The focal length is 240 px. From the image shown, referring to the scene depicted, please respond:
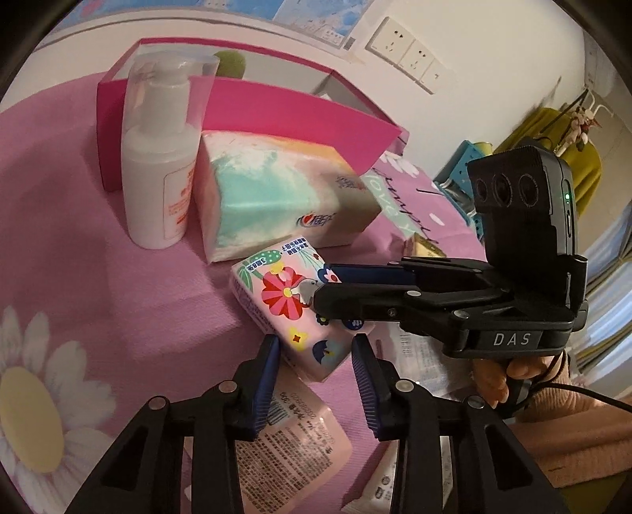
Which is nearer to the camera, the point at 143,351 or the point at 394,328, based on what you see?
the point at 143,351

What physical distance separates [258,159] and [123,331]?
0.416ft

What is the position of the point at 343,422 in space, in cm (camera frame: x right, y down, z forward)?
(1.6, 8.8, 12.7)

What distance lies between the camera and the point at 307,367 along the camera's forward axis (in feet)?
0.369

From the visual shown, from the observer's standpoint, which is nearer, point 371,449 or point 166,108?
point 166,108

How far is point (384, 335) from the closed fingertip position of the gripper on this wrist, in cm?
5.5

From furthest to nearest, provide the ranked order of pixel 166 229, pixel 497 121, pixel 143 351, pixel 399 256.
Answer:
pixel 497 121, pixel 399 256, pixel 166 229, pixel 143 351

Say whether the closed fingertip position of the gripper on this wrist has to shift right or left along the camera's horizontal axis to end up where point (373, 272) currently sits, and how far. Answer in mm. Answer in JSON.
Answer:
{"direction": "right", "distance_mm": 36}

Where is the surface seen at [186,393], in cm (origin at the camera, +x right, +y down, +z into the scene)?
(-6.6, 5.9, 10.0)

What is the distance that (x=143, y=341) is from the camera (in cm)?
10.2

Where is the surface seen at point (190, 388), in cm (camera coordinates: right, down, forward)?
(-6.4, 5.6, 10.2)

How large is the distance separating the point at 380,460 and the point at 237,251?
16.2 cm

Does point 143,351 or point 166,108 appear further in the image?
point 143,351

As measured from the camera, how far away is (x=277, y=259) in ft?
0.434

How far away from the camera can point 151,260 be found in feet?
0.411

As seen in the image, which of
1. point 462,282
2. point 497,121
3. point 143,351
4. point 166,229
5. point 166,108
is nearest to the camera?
point 166,108

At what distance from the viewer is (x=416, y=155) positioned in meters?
0.633

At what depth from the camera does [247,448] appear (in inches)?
3.48

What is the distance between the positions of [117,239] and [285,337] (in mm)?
128

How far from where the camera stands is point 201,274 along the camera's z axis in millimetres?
138

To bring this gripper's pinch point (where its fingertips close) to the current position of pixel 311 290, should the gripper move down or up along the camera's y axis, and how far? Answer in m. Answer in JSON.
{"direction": "up", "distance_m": 0.027}

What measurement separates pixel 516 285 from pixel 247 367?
0.158 m

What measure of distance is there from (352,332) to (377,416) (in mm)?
61

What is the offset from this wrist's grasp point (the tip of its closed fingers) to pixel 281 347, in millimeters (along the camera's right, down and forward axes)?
(-18, 1, -11)

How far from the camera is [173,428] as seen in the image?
0.058 metres

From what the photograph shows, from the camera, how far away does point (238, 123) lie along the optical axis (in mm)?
146

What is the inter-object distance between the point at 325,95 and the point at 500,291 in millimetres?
352
